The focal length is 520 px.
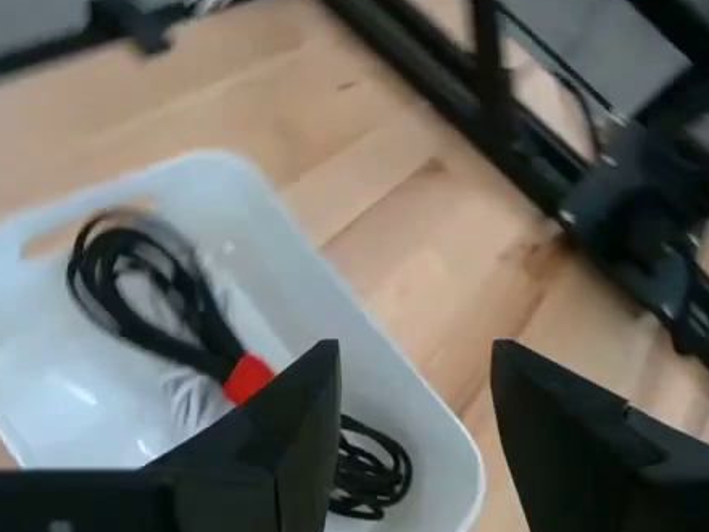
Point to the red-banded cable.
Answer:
[168, 331]

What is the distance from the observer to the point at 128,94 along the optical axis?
335 mm

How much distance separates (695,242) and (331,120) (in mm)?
314

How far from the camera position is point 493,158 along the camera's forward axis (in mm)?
441

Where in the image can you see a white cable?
(190, 399)

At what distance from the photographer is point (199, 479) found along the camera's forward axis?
38 mm

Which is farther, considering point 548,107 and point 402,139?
point 548,107

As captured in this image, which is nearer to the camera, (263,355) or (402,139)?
(263,355)

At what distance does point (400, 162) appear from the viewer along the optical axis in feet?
1.317

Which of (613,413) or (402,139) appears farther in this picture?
(402,139)

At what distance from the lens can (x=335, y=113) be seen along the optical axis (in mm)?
400

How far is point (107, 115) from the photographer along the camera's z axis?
32.2 centimetres

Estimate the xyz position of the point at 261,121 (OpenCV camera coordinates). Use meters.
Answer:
(-0.065, -0.101, 0.367)

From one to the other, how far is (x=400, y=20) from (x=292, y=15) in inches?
3.92

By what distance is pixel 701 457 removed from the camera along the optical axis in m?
0.059

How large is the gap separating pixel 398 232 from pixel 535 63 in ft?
1.017

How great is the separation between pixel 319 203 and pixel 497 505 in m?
0.216

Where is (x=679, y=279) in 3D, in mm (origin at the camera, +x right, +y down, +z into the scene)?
(269, 11, 418)

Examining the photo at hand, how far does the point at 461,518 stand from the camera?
0.263 m
